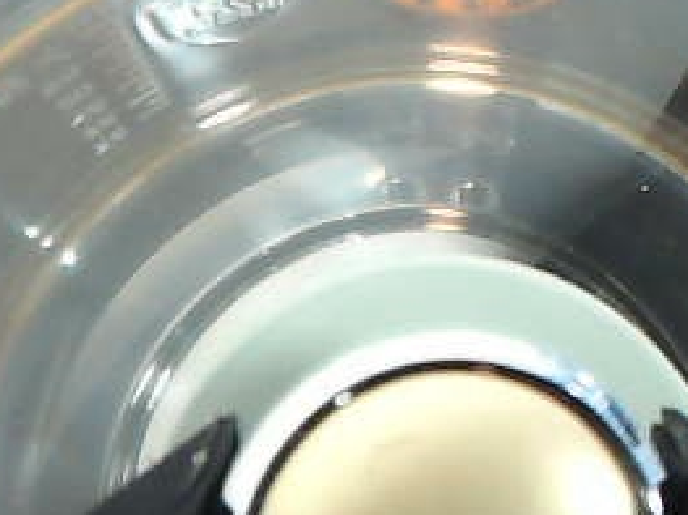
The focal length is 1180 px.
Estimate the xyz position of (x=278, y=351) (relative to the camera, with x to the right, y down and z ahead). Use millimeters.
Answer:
(-7, 10, 123)

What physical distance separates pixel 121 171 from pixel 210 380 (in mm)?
47

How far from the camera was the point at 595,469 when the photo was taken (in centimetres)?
10.6

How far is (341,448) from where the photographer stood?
0.353 feet

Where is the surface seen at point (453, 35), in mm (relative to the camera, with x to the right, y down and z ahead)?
(16, -32, 168)

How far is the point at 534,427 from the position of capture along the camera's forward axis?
0.349 ft

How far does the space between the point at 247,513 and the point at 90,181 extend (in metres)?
0.07

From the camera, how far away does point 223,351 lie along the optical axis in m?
0.14

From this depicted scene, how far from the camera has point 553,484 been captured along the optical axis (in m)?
0.11

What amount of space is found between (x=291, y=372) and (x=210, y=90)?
0.06 m

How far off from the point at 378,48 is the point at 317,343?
0.208 ft

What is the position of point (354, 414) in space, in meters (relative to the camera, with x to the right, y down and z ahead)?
(0.001, 0.014, 0.108)

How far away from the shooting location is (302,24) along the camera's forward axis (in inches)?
6.58

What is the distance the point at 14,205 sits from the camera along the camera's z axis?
6.58 inches

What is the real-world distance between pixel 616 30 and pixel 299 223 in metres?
0.05

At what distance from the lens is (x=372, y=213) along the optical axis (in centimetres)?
17.2

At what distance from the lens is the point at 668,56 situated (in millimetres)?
166

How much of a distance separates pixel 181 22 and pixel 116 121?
0.054ft
